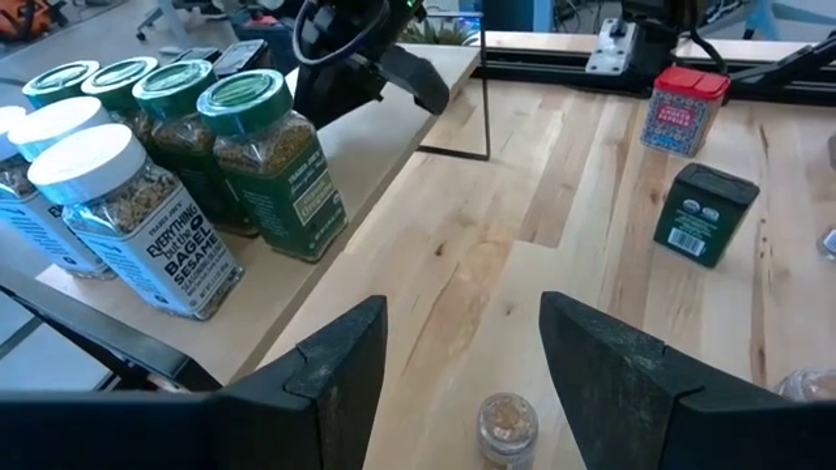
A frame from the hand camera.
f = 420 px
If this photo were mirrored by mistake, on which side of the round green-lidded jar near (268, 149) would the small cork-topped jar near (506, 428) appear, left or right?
Left
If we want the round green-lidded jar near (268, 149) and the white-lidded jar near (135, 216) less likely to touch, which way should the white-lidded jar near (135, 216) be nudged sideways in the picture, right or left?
Left
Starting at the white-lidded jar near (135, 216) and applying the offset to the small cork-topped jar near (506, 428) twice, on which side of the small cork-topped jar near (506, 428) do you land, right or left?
Right
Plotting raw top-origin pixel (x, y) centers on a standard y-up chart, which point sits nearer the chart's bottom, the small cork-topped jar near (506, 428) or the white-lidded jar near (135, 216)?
The white-lidded jar
